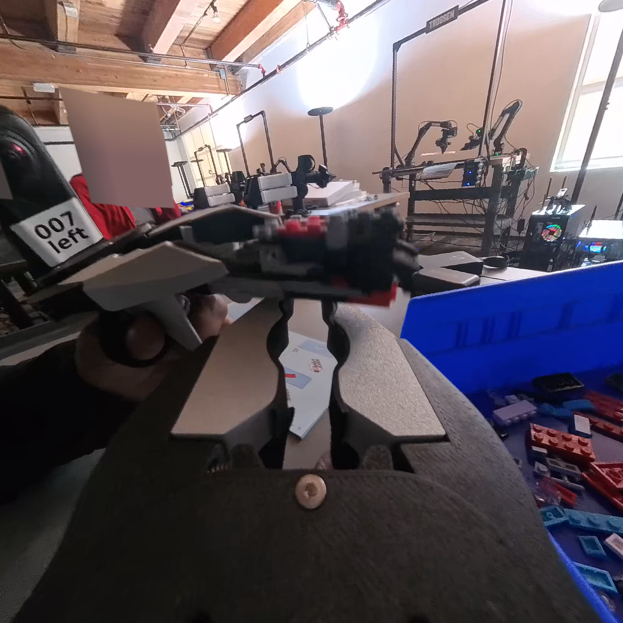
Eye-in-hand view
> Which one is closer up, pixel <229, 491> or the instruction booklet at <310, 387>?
Pixel <229, 491> is nearer the lens.
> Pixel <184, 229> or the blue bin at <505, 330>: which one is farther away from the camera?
That would be the blue bin at <505, 330>.
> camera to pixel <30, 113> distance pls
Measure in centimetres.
That's 492.2 cm.
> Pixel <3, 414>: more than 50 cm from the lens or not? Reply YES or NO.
NO
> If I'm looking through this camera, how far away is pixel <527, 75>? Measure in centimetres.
256.9 cm.
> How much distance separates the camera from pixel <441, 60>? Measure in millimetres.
That's 2912 mm.
